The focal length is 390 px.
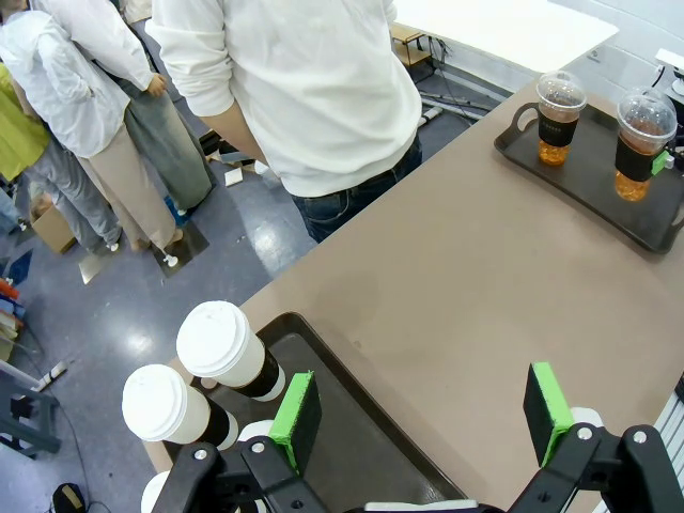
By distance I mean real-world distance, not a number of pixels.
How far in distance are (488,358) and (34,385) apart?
90.77 inches

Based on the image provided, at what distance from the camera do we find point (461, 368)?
49.4 cm

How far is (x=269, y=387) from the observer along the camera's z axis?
1.618ft

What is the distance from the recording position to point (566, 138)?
1.916ft

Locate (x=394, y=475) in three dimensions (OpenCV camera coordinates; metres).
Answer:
(0.067, 0.268, 0.436)

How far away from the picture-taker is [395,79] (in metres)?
0.659

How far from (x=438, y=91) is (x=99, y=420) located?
277.7 cm

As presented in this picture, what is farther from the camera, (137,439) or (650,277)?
(137,439)

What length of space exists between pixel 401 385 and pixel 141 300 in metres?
1.790

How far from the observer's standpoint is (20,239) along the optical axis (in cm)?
262.9

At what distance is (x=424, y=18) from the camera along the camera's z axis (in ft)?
3.758

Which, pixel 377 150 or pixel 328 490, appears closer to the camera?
pixel 328 490

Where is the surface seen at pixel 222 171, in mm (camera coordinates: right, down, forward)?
(-741, -564, 2294)

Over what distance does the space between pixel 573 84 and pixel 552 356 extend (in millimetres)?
449

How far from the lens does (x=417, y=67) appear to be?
8.127 feet

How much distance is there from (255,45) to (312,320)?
1.412 ft

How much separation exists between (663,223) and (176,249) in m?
2.111

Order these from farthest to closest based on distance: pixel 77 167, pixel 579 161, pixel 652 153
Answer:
pixel 77 167, pixel 579 161, pixel 652 153

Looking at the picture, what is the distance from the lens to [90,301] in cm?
196.9

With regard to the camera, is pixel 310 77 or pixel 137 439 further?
pixel 137 439

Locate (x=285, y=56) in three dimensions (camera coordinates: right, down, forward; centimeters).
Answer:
(-8.6, -31.5, 53.2)

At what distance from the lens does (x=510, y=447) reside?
1.379 ft

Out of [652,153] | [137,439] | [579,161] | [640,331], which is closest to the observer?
[652,153]
